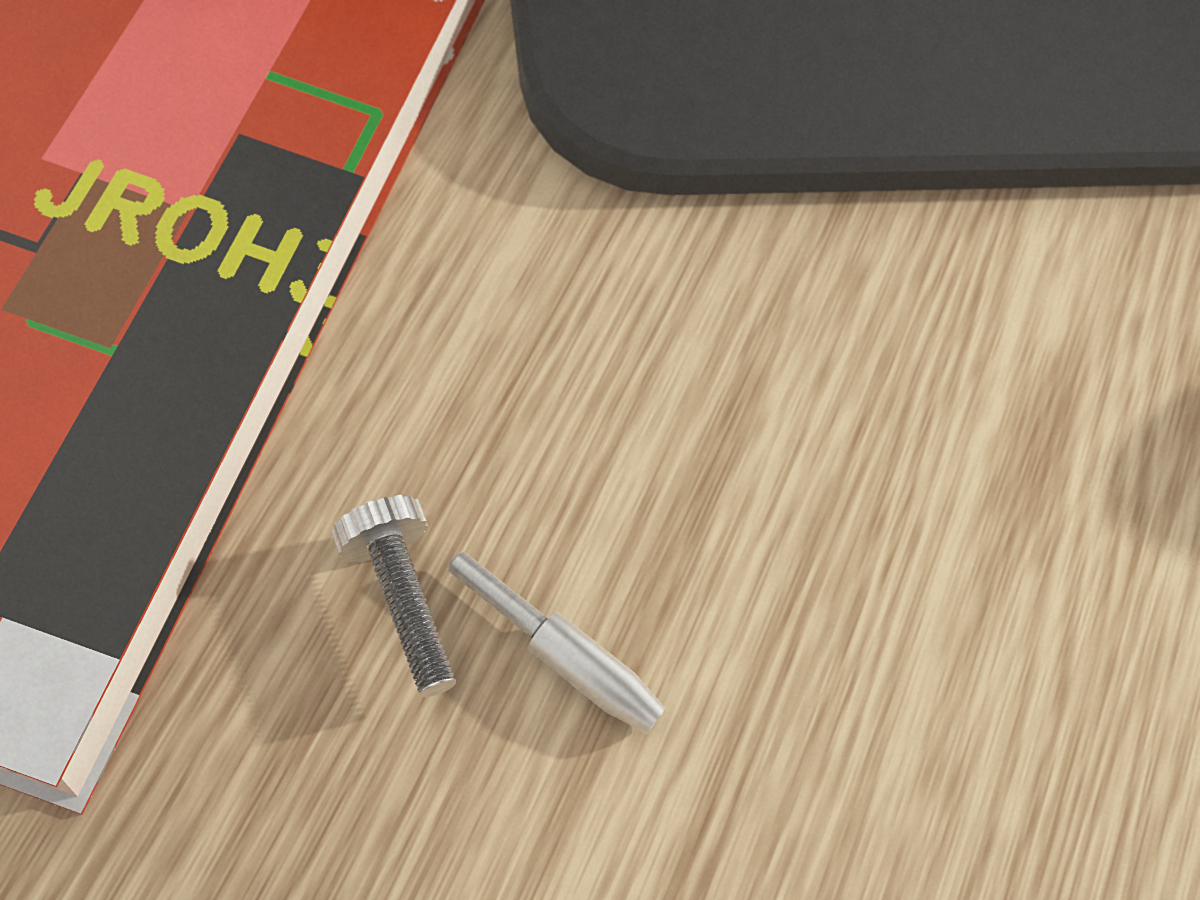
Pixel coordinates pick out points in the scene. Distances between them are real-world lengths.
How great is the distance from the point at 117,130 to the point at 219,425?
0.189 ft

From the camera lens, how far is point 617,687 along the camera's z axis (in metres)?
0.219

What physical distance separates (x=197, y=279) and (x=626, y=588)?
84mm

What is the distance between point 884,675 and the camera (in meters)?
0.233

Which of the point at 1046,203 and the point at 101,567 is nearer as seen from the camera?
the point at 101,567

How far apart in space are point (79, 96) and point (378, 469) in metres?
0.080

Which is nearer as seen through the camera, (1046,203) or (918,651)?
(918,651)

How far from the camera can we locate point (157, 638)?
219mm

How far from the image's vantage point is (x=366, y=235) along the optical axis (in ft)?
0.839

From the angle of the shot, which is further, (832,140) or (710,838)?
(832,140)

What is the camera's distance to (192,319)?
0.737ft

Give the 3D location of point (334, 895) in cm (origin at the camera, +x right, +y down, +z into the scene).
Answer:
(-3.8, 6.4, 20.7)

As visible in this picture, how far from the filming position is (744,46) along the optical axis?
0.274 m

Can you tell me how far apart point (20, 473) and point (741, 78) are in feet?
0.477

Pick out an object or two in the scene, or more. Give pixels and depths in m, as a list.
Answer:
- bolt (389, 556): 0.220 m

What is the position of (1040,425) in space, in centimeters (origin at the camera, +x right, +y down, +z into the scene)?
(7.8, -0.4, 25.7)

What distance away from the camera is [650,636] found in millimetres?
231

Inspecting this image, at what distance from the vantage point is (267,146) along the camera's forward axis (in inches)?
9.47
